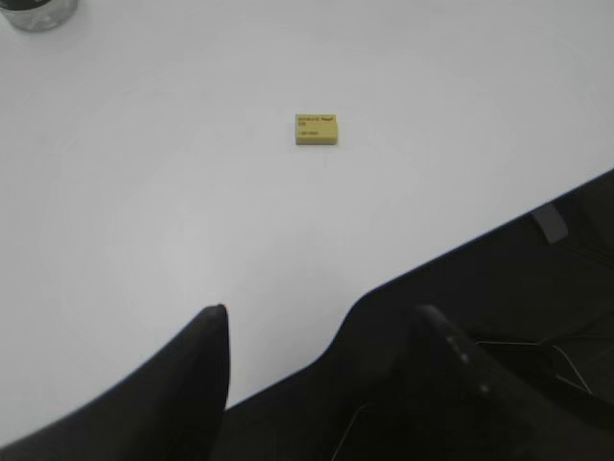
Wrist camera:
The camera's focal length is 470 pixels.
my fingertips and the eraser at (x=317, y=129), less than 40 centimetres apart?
yep
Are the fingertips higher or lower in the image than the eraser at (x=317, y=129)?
lower
